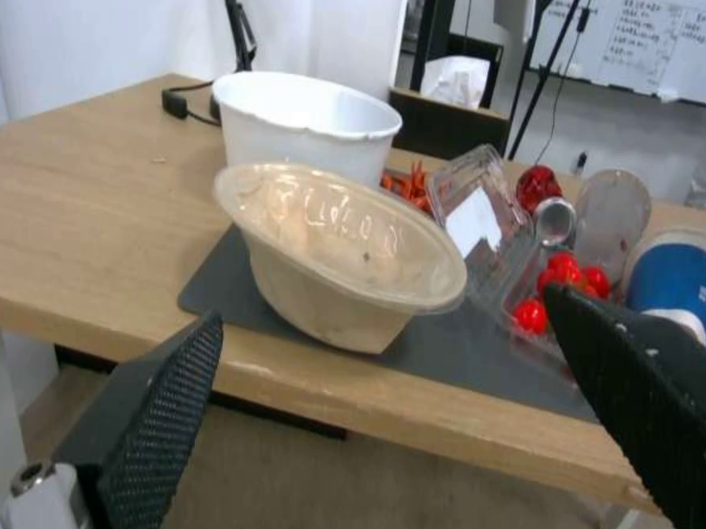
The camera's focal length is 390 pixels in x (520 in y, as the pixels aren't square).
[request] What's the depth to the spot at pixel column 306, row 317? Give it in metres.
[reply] 0.269 m.
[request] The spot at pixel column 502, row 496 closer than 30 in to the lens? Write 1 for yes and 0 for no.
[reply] 0
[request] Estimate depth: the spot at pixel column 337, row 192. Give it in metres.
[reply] 0.350 m.
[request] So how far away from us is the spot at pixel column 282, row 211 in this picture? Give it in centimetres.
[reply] 33.8 cm.
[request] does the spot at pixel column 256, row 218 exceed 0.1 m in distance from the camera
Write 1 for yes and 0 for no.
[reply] 1
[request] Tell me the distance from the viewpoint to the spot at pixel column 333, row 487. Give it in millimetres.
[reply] 1023 mm.
